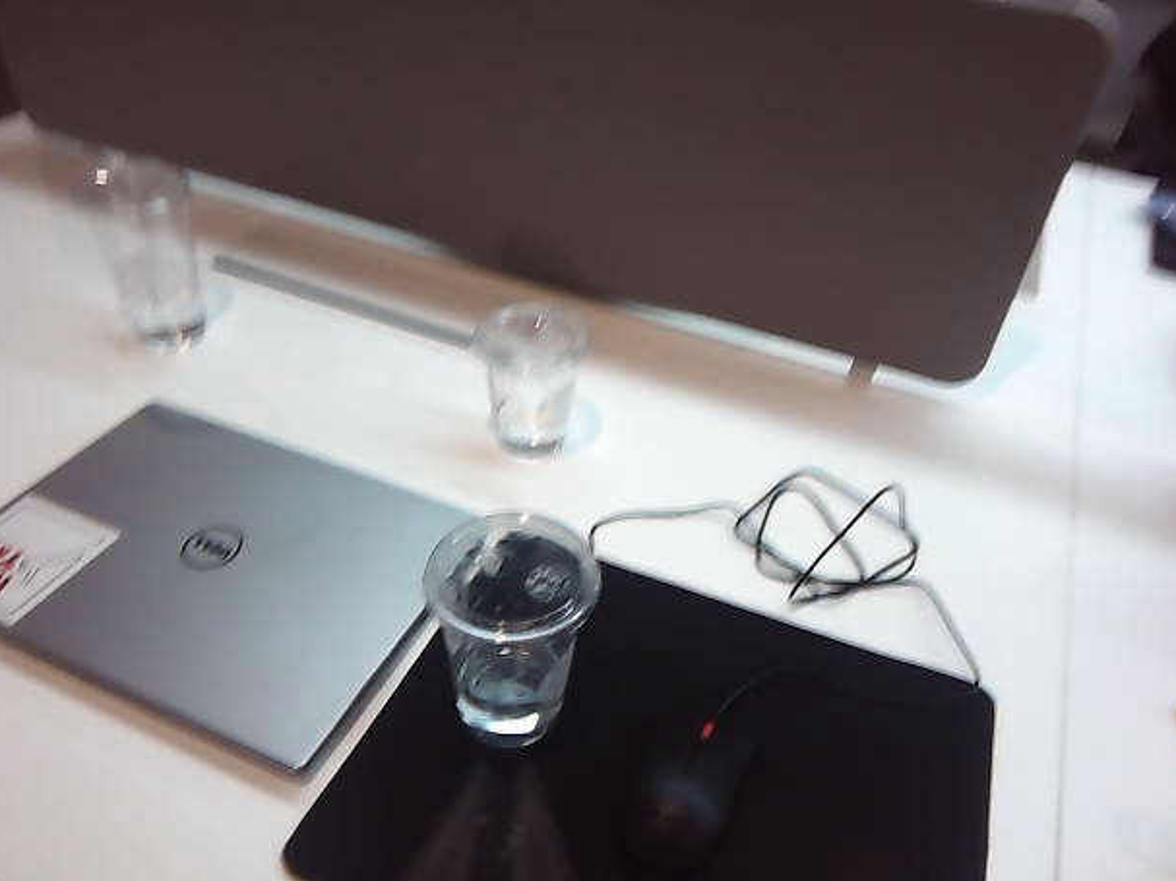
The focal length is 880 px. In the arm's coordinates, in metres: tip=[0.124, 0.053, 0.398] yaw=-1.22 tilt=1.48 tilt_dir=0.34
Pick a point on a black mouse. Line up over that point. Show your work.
Black mouse: pixel (680, 802)
Where the gripper would land: below the image
Error right in the image ≈ 0.083 m
Error up in the image ≈ 0.224 m
Image right, in the arm's axes = (cos(yaw), sin(yaw)) = (cos(-1.22), sin(-1.22)) = (0.344, -0.939)
Image up, in the arm's axes = (-sin(yaw), cos(yaw)) = (0.939, 0.344)
Move = error right * image right + error up * image up = 0.083 * (0.344, -0.939) + 0.224 * (0.939, 0.344) = (0.239, -0.001) m
Target = tip + move = (0.124, 0.053) + (0.239, -0.001) = (0.363, 0.052) m
Length of the move = sqrt(0.239^2 + (-0.001)^2) = 0.239 m
Lined up already (within 0.02 m)? 0.239 >= 0.02, so no
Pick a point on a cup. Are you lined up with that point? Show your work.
Cup: pixel (512, 579)
Where the gripper would land: below the image
Error right in the image ≈ -0.018 m
Error up in the image ≈ 0.293 m
Image right, in the arm's axes = (cos(yaw), sin(yaw)) = (cos(-1.22), sin(-1.22)) = (0.344, -0.939)
Image up, in the arm's axes = (-sin(yaw), cos(yaw)) = (0.939, 0.344)
Move = error right * image right + error up * image up = -0.018 * (0.344, -0.939) + 0.293 * (0.939, 0.344) = (0.269, 0.118) m
Target = tip + move = (0.124, 0.053) + (0.269, 0.118) = (0.393, 0.171) m
Length of the move = sqrt(0.269^2 + 0.118^2) = 0.294 m
Lined up (within 0.02 m)? 0.294 >= 0.02, so no
